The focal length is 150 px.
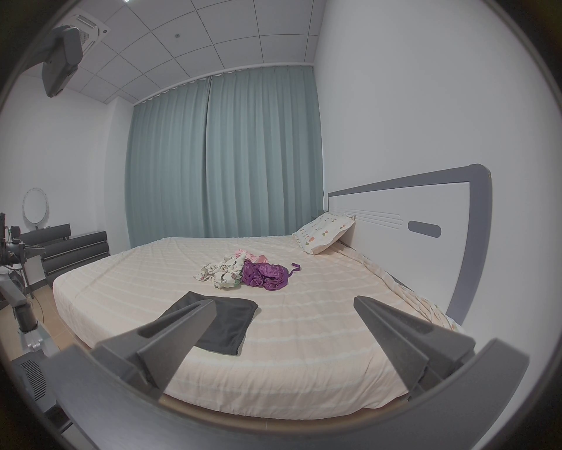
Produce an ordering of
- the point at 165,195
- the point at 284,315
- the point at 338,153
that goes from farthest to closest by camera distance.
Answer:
the point at 165,195, the point at 338,153, the point at 284,315

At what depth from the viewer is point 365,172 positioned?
0.826m

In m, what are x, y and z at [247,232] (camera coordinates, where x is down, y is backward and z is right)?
(0.095, -1.992, -0.434)

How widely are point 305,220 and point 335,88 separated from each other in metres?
1.544

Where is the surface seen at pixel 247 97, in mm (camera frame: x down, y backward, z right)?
(-1815, -1751, -475)

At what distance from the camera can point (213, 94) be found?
173.1cm

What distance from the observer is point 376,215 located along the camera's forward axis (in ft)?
2.348

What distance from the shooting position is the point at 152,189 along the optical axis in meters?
1.931

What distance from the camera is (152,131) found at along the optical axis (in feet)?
5.893

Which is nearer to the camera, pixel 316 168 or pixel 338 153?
pixel 338 153

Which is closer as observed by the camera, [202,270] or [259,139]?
[202,270]

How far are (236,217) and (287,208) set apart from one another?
683mm

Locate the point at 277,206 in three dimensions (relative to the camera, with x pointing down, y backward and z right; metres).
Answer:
(-0.243, -1.948, -0.044)

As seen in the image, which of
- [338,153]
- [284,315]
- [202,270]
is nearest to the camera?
[284,315]

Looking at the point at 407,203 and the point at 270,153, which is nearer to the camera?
the point at 407,203

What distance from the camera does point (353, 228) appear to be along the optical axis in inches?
39.62

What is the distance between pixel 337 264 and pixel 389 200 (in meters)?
0.447

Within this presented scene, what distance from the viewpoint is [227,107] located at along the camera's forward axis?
69.74 inches

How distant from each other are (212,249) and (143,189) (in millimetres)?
1987

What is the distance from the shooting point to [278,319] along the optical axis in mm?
438

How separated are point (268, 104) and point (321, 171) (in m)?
1.202

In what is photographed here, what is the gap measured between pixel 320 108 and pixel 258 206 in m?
1.557

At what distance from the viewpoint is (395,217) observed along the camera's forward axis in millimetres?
561
